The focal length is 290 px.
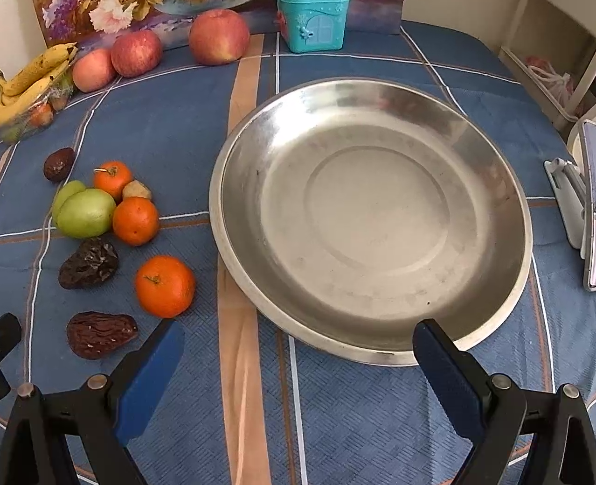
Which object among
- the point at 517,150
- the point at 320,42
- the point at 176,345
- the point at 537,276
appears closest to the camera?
the point at 176,345

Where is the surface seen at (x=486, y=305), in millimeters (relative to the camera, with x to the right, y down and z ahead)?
(116, 39, 145)

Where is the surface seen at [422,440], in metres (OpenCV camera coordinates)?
(0.075, 0.120, 0.130)

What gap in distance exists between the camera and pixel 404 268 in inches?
7.08

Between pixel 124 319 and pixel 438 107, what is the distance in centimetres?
29.4

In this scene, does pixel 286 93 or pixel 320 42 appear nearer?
pixel 286 93

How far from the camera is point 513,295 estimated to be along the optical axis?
0.135m

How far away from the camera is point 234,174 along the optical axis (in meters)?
0.187

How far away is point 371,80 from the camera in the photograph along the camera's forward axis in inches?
8.55

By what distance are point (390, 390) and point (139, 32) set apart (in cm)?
46.2

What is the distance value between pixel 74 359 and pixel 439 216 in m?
0.296

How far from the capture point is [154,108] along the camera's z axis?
252mm

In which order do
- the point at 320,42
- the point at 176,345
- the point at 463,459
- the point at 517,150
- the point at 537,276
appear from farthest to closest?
the point at 320,42, the point at 517,150, the point at 537,276, the point at 463,459, the point at 176,345

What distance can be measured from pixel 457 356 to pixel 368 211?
0.445ft

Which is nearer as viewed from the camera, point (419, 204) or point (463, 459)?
point (463, 459)

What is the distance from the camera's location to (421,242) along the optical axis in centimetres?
18.8

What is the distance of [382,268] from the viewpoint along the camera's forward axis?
0.592 ft

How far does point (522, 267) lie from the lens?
143mm

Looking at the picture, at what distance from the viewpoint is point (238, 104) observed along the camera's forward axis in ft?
0.787

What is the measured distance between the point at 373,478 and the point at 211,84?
0.366 meters

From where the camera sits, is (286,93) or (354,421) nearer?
(354,421)

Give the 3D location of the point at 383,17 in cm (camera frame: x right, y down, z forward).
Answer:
(12.3, -32.3, 30.5)

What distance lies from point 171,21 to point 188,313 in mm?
396
